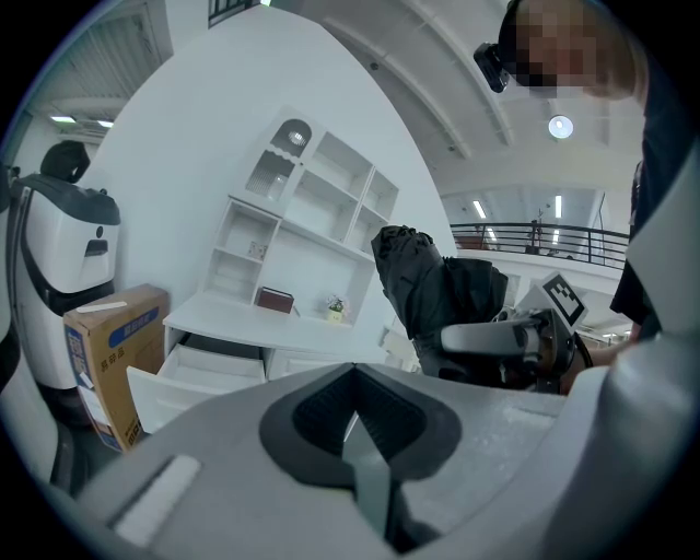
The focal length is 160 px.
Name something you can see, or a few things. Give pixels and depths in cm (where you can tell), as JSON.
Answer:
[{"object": "drawer", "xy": [191, 378]}, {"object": "umbrella", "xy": [433, 294], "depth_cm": 14.6}]

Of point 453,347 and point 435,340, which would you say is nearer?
point 453,347

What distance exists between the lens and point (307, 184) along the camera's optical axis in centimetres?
95.3

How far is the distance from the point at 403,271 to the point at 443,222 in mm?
2269

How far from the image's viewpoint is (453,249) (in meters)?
2.176

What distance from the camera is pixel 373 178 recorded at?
1.140 m

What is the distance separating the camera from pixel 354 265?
1340 mm

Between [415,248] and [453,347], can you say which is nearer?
[453,347]

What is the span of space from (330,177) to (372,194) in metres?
0.393

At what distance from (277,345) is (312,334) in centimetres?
24.3

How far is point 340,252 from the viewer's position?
120.9 cm

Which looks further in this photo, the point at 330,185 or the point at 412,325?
the point at 330,185

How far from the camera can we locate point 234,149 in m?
0.732

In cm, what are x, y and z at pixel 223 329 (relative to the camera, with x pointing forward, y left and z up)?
(47.2, 43.9, -16.1)

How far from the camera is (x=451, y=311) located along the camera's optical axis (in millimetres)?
140

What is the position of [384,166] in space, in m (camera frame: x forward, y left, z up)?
(1.320, -0.297, 1.068)

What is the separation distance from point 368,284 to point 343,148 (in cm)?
96.5

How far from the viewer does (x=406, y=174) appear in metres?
1.477
